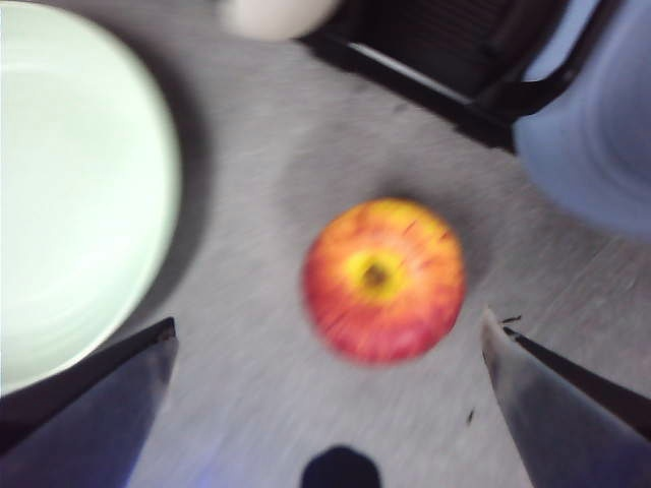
**If you ran np.flipud on the photo, which side would the green plate at pixel x=92, y=175 appear on, right or left?
Options: left | right**
left

**Which half of a non-mirrored copy of this photo contains the part of the green plate at pixel x=92, y=175, right or left?
Options: right | left**
left

